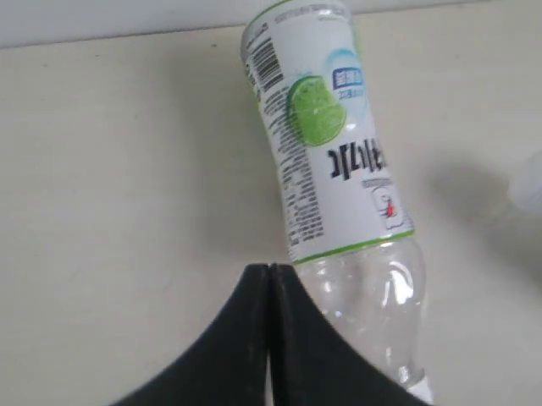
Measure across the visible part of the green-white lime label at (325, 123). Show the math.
True size ≈ 5.6 cm
Edges: (270, 137), (370, 112)
Size in the image = √((370 − 270)² + (137 − 112)²) = 103 px
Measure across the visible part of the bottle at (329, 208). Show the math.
True size ≈ 6.0 cm
Edges: (285, 221), (396, 190)
Size in the image = √((396 − 285)² + (221 − 190)²) = 115 px
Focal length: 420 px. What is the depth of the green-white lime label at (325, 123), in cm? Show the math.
Distance = focal length × true size ÷ size in the image = 420 × 5.6 ÷ 103 = 22.8 cm
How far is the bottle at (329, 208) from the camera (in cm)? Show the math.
Distance = focal length × true size ÷ size in the image = 420 × 6.0 ÷ 115 = 21.9 cm
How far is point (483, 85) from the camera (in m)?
0.295
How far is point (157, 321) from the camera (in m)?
0.251
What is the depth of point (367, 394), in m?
0.061
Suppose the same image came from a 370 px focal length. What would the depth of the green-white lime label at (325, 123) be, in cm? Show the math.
Distance = focal length × true size ÷ size in the image = 370 × 5.6 ÷ 103 = 20.1 cm
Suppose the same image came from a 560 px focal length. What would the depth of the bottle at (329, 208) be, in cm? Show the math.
Distance = focal length × true size ÷ size in the image = 560 × 6.0 ÷ 115 = 29.2 cm
